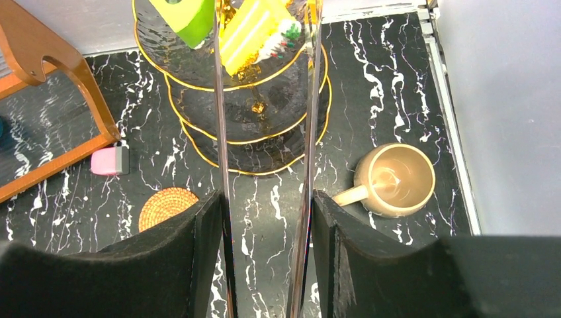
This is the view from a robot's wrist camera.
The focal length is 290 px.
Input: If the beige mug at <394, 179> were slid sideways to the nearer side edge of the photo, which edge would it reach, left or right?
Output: right
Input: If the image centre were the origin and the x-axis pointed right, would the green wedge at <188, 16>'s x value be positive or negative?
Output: negative
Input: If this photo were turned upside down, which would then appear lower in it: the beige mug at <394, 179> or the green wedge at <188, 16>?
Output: the green wedge
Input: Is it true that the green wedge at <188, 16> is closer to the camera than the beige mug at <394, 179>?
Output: yes
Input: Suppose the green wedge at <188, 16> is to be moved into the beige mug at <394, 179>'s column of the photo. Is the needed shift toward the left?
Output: no
